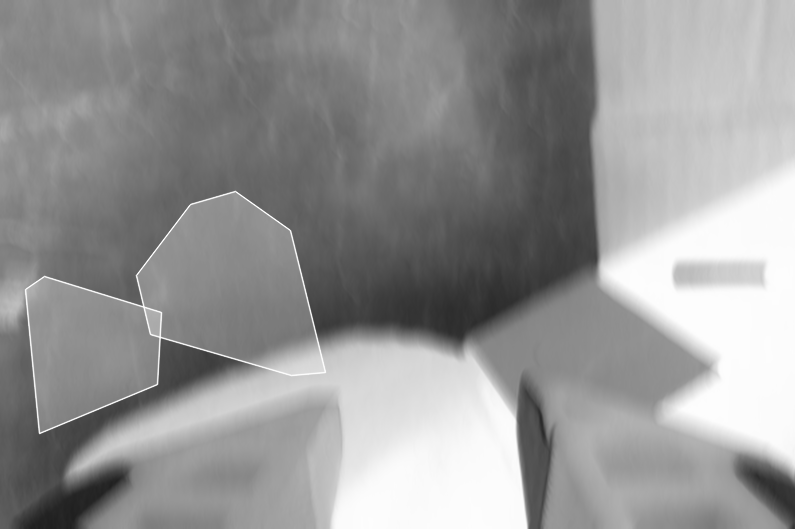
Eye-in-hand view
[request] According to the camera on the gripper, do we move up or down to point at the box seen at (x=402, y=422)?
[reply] Down.
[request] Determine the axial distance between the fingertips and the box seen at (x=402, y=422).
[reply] About 6.9 cm.
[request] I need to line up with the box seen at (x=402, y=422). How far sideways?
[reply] Left: 0.9 cm.
